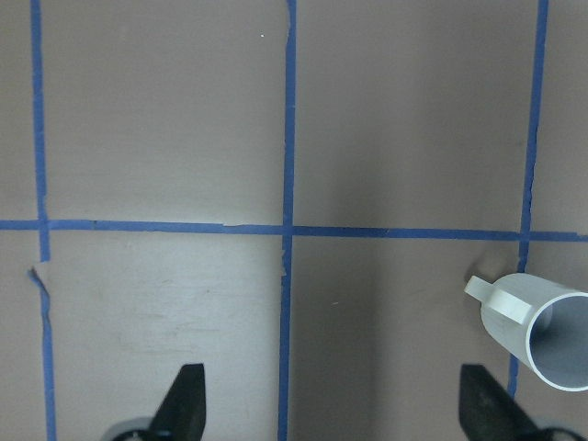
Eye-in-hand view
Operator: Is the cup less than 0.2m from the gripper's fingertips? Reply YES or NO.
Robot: NO
